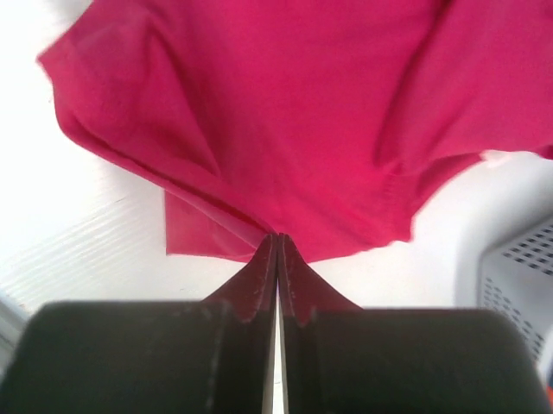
the surface at (504,119) depth value (cm): 26.6
the surface at (297,58) z distance from camera (cm): 20.2
depth to the surface at (202,20) (cm): 17.5
d(the surface at (223,58), the surface at (504,119)) (cm): 22.6
the surface at (33,289) depth (cm): 20.7
depth to the surface at (488,95) (cm): 25.4
closest between the surface at (223,58) and the surface at (289,124): surface at (223,58)
